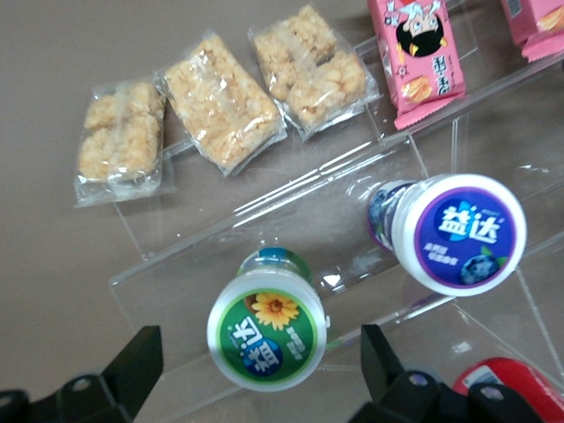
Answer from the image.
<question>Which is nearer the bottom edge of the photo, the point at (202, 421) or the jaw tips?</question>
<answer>the point at (202, 421)</answer>
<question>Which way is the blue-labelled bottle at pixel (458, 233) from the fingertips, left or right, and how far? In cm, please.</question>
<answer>8.5 cm to the right</answer>
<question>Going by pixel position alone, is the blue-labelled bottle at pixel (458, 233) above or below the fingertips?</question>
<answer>above</answer>
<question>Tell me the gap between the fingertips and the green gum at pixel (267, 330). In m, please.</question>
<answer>0.005 m</answer>
